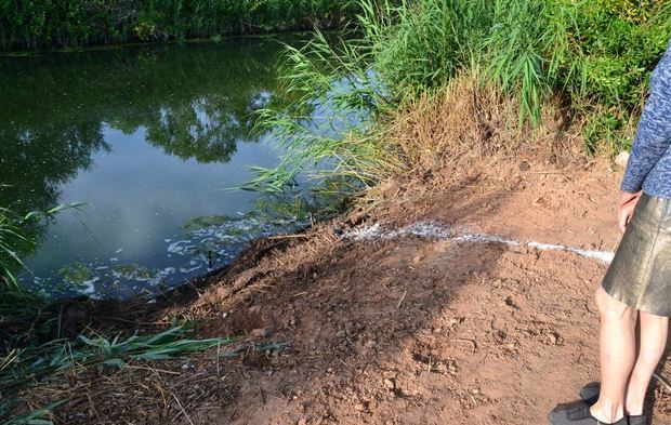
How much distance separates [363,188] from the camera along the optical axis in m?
5.23

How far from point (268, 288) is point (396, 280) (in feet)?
2.52

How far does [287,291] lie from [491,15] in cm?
300

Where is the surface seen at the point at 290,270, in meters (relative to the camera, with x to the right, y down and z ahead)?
(-0.27, 0.35, 3.70)

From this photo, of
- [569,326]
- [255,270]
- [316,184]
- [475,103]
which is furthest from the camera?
[316,184]

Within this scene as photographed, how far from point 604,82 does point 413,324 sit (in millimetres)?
2479

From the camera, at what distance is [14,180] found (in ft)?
19.4

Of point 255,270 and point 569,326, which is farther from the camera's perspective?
point 255,270

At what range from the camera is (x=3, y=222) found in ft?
14.1

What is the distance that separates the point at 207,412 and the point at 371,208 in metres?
2.70

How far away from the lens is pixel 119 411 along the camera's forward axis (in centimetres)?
218

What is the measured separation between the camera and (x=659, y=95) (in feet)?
5.36

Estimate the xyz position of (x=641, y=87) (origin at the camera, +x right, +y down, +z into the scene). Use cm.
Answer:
(215, -88, 429)

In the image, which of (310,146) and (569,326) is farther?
(310,146)

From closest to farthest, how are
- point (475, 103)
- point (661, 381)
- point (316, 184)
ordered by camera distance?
point (661, 381) → point (475, 103) → point (316, 184)

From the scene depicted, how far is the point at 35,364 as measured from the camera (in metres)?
2.69

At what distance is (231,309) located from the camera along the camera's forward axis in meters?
3.22

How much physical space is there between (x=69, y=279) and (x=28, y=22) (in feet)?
30.8

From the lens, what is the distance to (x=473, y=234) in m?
3.65

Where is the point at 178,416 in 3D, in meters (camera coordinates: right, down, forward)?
(-0.55, 0.72, 2.14)

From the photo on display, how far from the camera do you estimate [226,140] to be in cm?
718

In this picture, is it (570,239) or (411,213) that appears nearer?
(570,239)

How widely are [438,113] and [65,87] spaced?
7.15 metres
